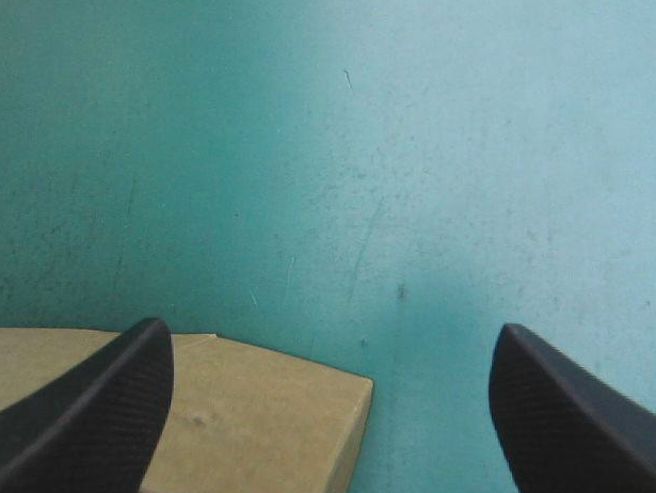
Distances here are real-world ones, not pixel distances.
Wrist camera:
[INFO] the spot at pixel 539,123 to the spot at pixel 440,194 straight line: 7.1 cm
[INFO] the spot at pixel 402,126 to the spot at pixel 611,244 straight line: 13.8 cm
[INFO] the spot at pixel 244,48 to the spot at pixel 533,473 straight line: 32.3 cm
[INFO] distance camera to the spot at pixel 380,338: 32.2 cm
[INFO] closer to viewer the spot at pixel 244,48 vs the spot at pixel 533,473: The spot at pixel 533,473
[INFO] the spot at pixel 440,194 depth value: 32.1 cm
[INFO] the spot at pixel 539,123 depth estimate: 31.2 cm
